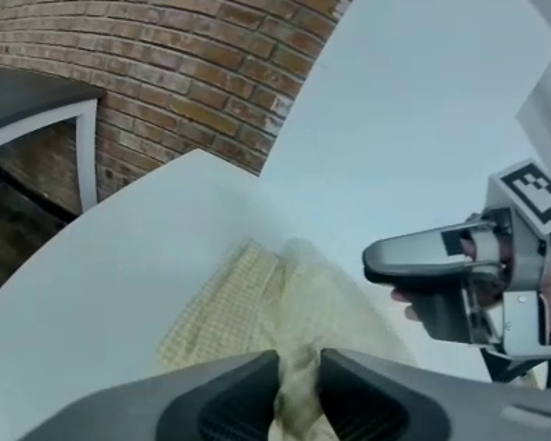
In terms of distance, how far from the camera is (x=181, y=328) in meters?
0.16

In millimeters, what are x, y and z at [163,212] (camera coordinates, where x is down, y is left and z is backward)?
(-14, 149, -266)

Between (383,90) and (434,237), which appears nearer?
(434,237)

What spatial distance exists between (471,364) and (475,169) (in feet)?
1.39

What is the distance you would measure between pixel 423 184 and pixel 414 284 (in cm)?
35.8

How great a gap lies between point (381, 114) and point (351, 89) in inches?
2.93

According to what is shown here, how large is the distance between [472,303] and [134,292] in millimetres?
303

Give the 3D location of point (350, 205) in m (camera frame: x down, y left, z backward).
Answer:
(-0.038, -0.170, -0.459)

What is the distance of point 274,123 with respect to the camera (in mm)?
586

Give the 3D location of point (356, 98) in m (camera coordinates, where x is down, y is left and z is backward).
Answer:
(-0.234, -0.147, -0.353)

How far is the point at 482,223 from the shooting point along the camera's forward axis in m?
0.11

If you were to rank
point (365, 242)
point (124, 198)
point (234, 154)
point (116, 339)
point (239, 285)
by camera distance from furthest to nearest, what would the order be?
point (234, 154) > point (365, 242) > point (124, 198) > point (239, 285) > point (116, 339)

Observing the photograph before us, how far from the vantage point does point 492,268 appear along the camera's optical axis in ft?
0.33

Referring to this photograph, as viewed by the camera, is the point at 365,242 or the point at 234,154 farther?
the point at 234,154

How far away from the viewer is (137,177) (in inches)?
29.10

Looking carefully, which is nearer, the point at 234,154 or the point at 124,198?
the point at 124,198

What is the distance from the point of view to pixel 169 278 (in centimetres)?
19.4

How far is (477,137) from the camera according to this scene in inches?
12.64

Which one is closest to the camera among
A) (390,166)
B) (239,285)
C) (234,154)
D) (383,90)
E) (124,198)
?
(239,285)

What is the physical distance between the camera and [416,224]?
0.45m

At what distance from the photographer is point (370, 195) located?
0.44 m

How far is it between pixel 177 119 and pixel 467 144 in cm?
77.8

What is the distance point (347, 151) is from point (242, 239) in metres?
0.28
